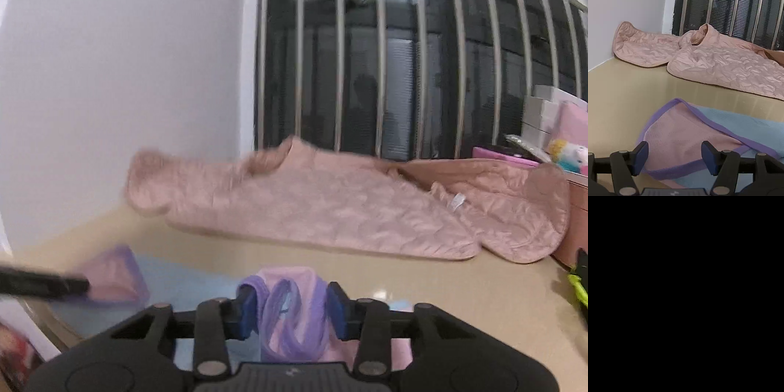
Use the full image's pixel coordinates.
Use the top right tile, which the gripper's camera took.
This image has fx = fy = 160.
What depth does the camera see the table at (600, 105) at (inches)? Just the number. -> 9.0
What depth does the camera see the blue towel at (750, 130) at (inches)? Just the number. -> 8.5
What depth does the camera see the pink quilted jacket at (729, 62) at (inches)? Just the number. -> 19.6
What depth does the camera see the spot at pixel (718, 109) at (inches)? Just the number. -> 10.5
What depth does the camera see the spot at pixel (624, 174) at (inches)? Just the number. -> 2.7
